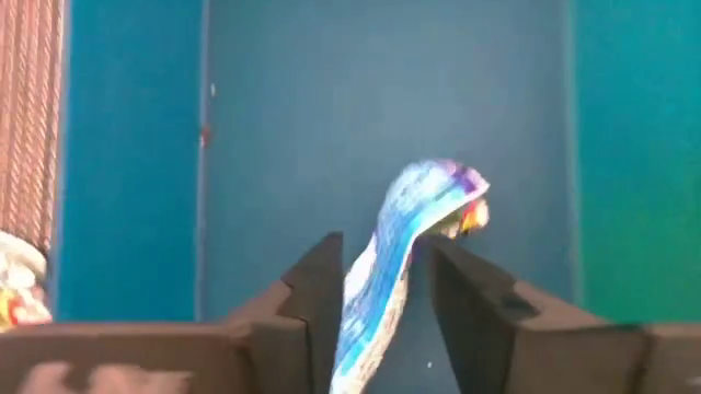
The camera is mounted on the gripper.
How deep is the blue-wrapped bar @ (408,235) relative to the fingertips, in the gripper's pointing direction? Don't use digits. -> one centimetre
